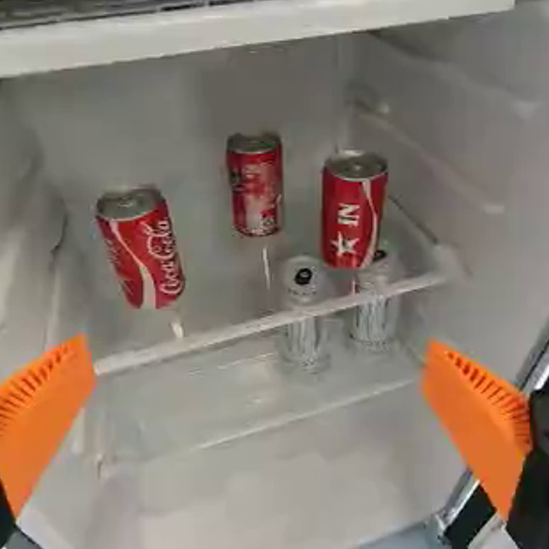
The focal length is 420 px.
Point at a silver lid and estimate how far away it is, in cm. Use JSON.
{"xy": [355, 166], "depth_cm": 36.9}
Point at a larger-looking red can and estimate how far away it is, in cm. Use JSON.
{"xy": [253, 154], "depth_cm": 40.5}
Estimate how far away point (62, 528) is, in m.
0.336
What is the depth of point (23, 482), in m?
0.128
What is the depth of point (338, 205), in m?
0.375
